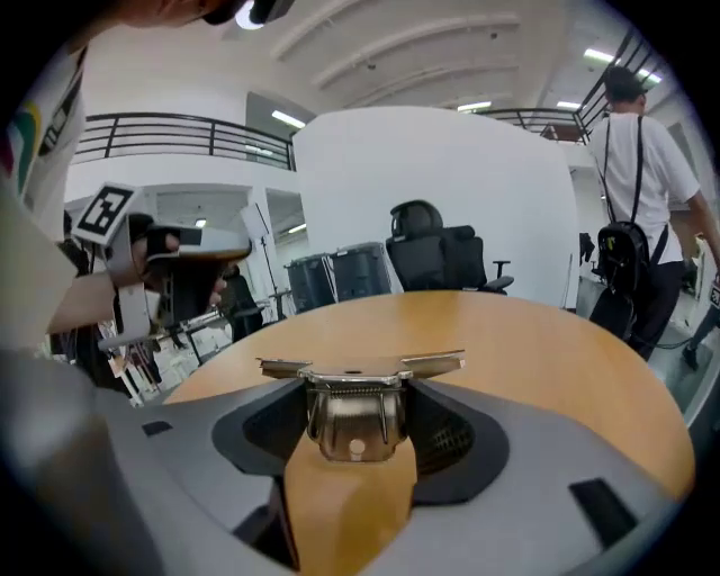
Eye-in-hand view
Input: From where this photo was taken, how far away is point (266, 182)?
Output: 2.5 m
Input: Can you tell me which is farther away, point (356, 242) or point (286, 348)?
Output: point (356, 242)
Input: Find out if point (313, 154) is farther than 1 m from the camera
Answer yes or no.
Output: yes
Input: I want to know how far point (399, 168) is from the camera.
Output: 2.2 m
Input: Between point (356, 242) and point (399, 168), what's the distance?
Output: 1.4 m
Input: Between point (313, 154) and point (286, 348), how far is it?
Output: 3.8 m
